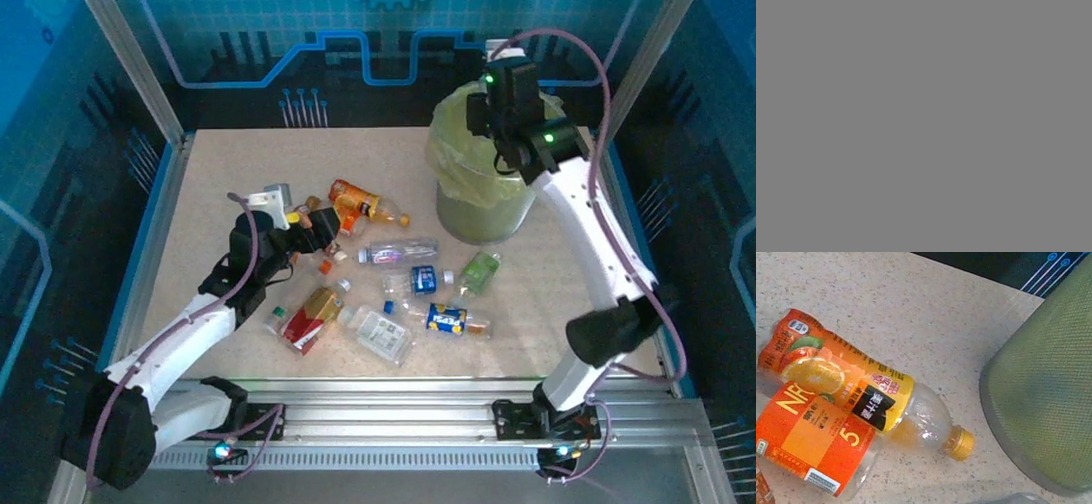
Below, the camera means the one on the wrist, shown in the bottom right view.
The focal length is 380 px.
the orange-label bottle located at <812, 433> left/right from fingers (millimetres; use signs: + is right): -80
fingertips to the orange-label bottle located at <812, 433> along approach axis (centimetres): 13.8
